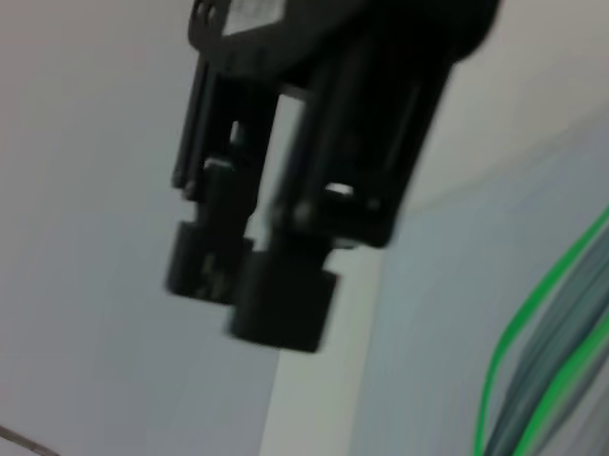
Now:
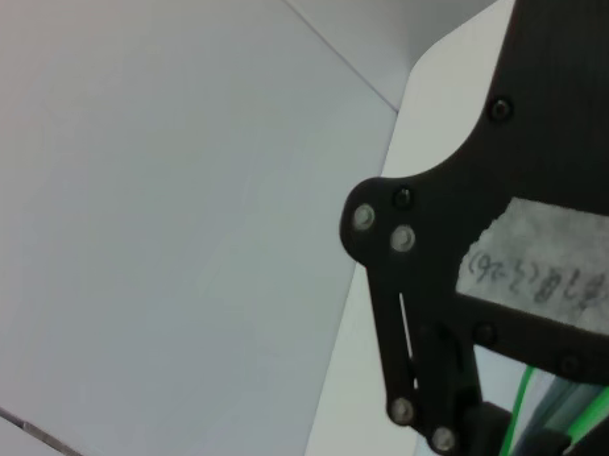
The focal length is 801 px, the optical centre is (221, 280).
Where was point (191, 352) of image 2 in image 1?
[141, 330]
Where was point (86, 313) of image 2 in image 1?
[27, 299]
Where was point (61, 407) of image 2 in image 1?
[9, 397]
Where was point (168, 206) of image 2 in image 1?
[105, 185]
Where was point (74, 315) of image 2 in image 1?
[15, 303]
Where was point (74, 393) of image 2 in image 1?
[21, 381]
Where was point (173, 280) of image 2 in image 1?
[116, 259]
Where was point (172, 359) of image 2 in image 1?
[121, 338]
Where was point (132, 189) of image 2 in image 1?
[66, 170]
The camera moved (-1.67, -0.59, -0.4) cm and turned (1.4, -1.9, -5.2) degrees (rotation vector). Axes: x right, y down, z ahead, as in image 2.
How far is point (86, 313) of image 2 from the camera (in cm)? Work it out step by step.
Match in image 1: (27, 299)
Lens distortion: small
With the camera's turn undone = (27, 299) rotated by (-1.4, 1.9, 5.2) degrees = (53, 302)
Shift in x = 53 - 86 = -33 px
Pixels from centre = 53 - 221 = -168 px
Depth = (focal length * move right - pixels from centre * move ahead) / shift = (801 * (-1.67) - (-168) * (-0.4)) / (-33) = (-1337.67 - 67.2) / (-33) = -1404.87 / (-33) = 42.6 cm
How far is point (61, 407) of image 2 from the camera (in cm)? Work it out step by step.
Match in image 1: (9, 397)
Lens distortion: small
With the camera's turn undone = (9, 397) rotated by (-1.4, 1.9, 5.2) degrees = (26, 398)
Shift in x = 26 - 61 = -35 px
Pixels from centre = 26 - 221 = -195 px
Depth = (focal length * move right - pixels from centre * move ahead) / shift = (801 * (-1.67) - (-195) * (-0.4)) / (-35) = (-1337.67 - 78) / (-35) = -1415.67 / (-35) = 40.4 cm
